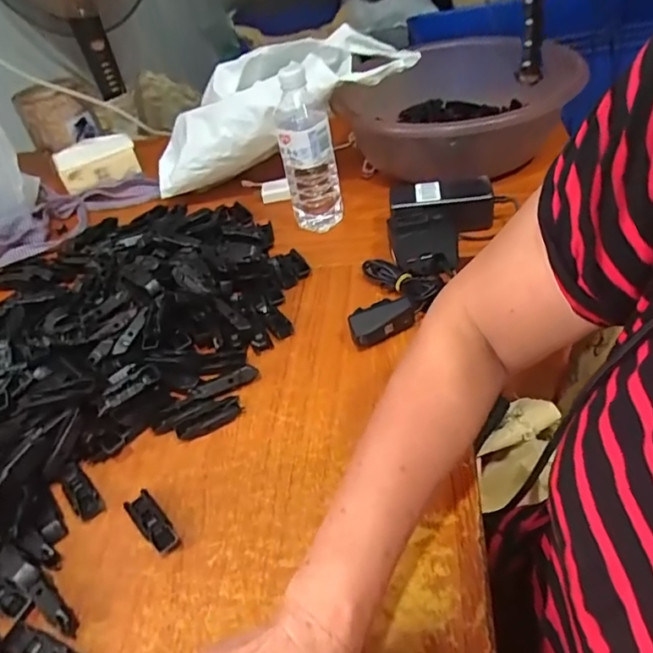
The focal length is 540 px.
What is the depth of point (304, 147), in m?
0.665
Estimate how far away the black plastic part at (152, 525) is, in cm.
45.3
